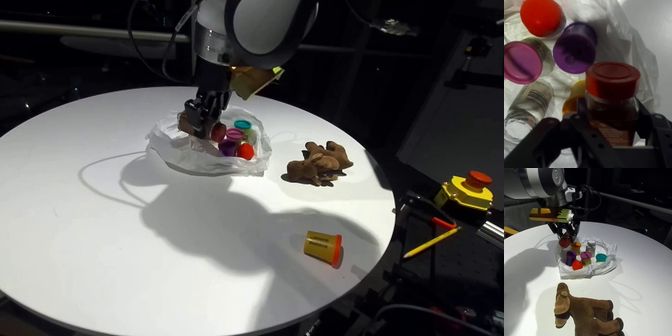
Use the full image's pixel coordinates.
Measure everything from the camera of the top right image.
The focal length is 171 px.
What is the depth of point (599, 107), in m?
0.134
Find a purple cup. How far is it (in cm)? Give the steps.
Location: (575, 52)
Edges: (560, 36), (594, 60)
Apparent span = sqrt((594 - 560)^2 + (60 - 36)^2) = 42 px
True span: about 4.3 cm
Depth = focal length * true span / apparent span = 171 * 4.3 / 42 = 17.5 cm
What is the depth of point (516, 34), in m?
0.224
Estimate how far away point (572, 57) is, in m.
0.178
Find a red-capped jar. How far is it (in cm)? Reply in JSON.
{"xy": [612, 86], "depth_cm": 12.4}
